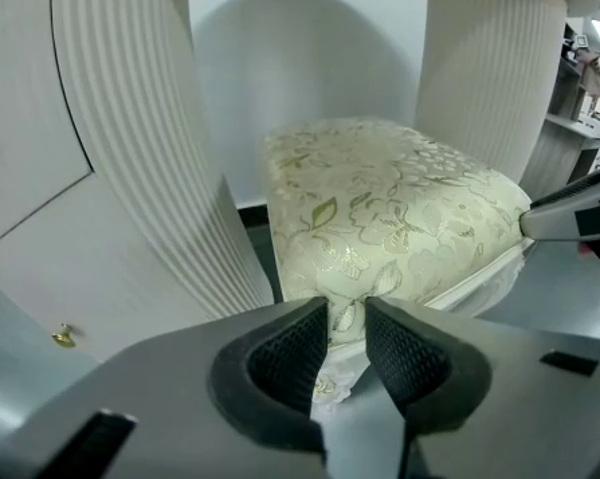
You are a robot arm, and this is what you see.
So how far away from us is the spot at <518, 168> in this picture in centimeters?
23.4 cm
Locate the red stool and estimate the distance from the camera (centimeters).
There isn't a red stool in this view.
